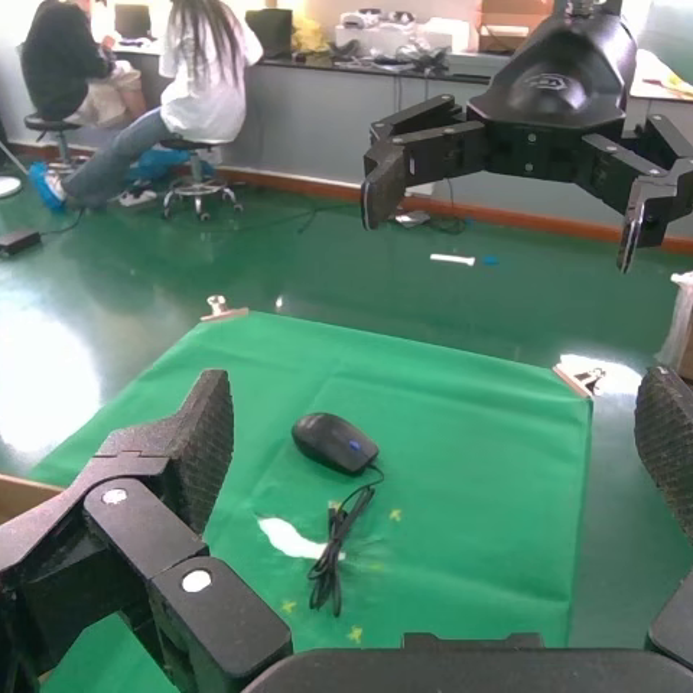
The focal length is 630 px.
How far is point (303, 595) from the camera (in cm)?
57.1
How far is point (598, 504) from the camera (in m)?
1.698
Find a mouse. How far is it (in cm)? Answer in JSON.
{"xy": [332, 441], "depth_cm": 70.3}
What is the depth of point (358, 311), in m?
2.808
